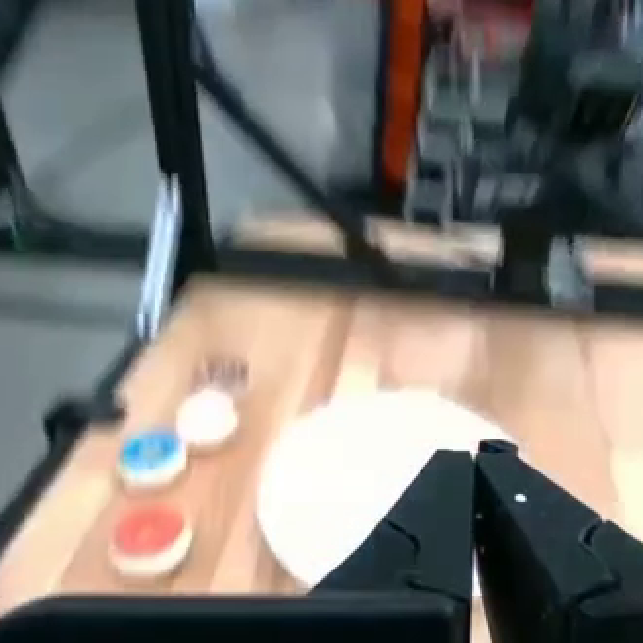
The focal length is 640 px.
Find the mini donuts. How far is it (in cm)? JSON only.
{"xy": [149, 457], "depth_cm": 45.4}
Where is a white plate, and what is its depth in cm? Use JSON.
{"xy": [367, 481], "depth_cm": 45.9}
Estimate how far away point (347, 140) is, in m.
2.460
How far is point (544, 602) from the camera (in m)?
0.064
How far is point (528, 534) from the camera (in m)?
0.070
